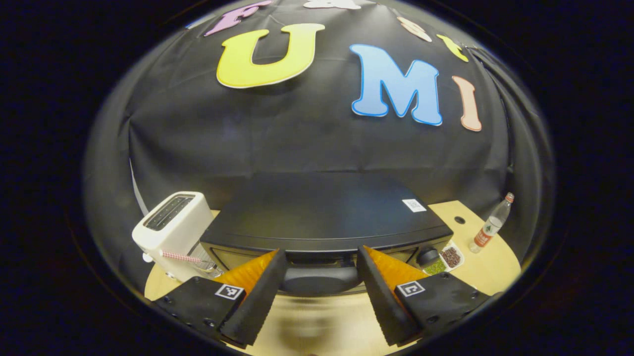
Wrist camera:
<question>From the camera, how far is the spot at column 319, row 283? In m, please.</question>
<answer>0.122 meters.</answer>
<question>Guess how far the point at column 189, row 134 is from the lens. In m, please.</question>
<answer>0.361 meters.</answer>
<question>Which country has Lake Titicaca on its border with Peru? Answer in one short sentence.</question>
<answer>Lake Titicaca lies on the border between Peru and Bolivia.</answer>
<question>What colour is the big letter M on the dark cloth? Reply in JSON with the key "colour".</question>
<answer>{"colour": "blue"}</answer>
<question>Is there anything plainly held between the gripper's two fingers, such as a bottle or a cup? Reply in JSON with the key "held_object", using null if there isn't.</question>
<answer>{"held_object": null}</answer>
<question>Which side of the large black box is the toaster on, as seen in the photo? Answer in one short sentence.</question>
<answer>The toaster is to the left of the large black box.</answer>
